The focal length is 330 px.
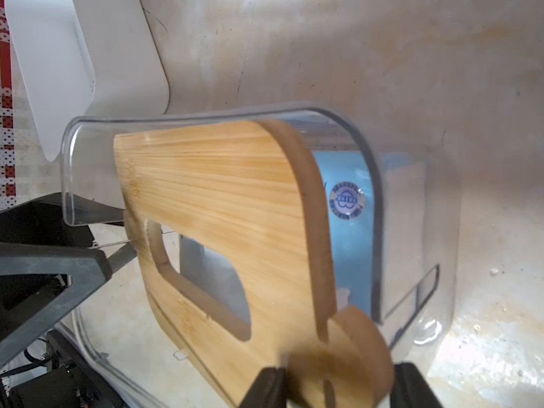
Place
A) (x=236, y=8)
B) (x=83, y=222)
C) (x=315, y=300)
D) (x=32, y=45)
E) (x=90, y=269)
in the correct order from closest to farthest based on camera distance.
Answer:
(x=315, y=300)
(x=90, y=269)
(x=83, y=222)
(x=236, y=8)
(x=32, y=45)

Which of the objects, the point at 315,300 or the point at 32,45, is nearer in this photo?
the point at 315,300

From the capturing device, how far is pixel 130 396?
1.379 ft

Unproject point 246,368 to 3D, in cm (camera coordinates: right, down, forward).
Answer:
(-0.8, 5.8, 12.8)

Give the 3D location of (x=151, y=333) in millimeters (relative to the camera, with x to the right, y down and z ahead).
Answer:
(-121, 127, 379)

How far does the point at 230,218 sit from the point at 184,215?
0.129ft

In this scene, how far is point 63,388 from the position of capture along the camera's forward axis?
464 mm

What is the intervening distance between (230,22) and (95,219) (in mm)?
162

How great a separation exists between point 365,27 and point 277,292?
159mm

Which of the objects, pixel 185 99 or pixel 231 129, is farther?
pixel 185 99

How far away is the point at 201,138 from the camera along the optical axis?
0.402 ft

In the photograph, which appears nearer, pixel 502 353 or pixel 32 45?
pixel 502 353

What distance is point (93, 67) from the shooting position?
0.896 feet

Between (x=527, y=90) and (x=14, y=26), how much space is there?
1.501ft

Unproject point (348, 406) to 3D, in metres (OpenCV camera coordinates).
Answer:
(0.021, 0.050, 0.085)

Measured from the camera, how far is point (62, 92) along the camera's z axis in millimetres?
384

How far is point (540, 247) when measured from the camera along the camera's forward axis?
13.6 cm

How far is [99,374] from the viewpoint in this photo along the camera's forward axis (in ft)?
1.534

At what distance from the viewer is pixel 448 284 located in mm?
163

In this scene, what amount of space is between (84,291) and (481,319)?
21.1 cm

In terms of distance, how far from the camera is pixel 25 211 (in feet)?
0.798

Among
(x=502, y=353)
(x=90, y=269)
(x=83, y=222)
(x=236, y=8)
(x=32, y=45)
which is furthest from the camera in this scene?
(x=32, y=45)

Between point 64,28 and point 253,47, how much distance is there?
0.274 m
